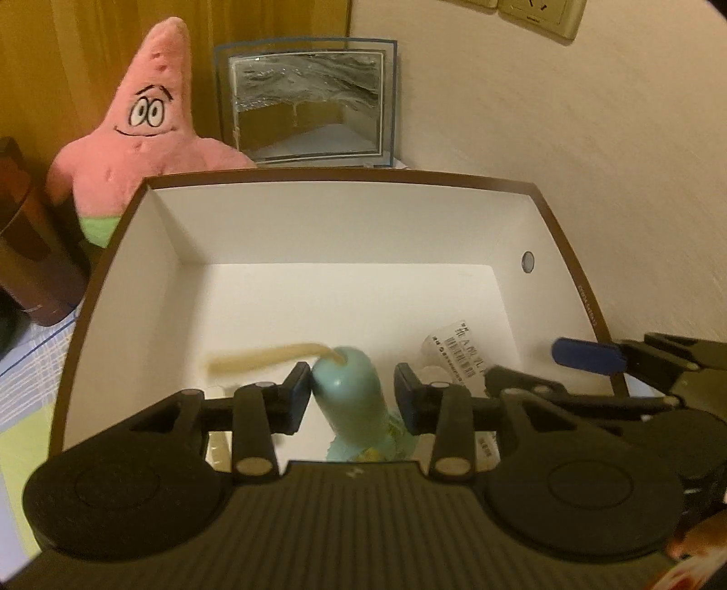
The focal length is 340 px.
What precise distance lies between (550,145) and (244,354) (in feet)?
1.157

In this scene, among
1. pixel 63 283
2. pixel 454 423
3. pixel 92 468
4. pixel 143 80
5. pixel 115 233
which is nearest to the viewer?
pixel 92 468

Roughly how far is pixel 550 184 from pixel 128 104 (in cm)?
43.0

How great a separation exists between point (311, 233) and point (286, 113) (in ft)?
0.577

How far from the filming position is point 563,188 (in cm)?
29.1

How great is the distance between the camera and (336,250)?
0.321m

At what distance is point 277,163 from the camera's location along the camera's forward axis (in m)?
0.398

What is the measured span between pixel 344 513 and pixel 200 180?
0.854ft

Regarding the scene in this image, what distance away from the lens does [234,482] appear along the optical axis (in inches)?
2.23

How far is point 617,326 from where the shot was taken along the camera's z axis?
0.299m

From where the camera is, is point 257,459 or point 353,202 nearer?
point 257,459

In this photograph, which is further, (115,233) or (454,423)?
(115,233)

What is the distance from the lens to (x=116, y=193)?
0.768ft

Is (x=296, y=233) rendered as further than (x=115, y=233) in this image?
Yes

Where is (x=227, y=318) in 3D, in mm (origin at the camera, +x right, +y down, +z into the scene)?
(-115, 27, 294)

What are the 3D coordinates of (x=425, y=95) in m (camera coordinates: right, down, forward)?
(0.089, -0.241, 0.368)

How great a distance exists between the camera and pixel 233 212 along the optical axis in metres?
0.272

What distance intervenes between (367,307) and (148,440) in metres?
0.260

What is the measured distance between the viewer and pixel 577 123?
0.787 feet

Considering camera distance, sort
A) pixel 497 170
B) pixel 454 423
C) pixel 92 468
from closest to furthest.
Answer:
pixel 92 468, pixel 454 423, pixel 497 170

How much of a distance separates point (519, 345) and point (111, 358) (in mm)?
341

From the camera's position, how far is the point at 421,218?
29.0 cm

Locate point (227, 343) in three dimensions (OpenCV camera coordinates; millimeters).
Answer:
(-110, 48, 280)
